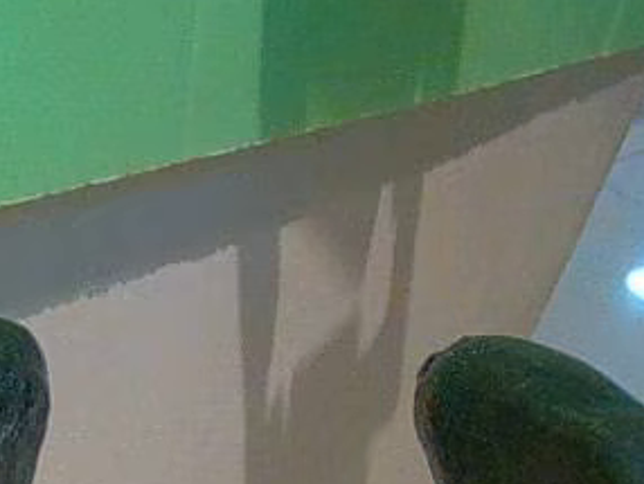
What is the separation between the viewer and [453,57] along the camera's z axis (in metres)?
0.382

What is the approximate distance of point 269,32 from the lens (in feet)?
1.016

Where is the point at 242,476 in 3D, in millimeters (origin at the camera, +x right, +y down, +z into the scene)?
(-42, 124, 484)

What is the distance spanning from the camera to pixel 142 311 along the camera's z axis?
0.359 meters

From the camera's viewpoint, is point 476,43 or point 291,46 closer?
point 291,46

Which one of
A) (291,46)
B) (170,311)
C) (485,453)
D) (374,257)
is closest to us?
(485,453)

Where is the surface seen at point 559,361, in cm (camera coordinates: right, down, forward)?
(2.2, 1.2, 9.3)

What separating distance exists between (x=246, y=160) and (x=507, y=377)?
268mm

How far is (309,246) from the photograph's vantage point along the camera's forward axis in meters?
0.412

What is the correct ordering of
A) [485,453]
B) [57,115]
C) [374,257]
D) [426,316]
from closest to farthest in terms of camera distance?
[485,453] < [57,115] < [374,257] < [426,316]

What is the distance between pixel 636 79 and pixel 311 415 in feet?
0.800

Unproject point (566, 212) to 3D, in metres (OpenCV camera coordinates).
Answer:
(0.135, -0.015, 0.551)

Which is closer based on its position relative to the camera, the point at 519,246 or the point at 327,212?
the point at 327,212

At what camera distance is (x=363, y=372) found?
50.5 cm

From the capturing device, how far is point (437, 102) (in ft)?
1.369

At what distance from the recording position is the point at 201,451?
44.6 centimetres

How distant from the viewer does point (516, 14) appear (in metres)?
0.394

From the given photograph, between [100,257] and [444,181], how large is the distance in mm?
189

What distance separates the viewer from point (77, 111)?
273mm

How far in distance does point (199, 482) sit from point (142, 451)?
5.8cm

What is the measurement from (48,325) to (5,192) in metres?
0.074

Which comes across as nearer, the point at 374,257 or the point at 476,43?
the point at 476,43
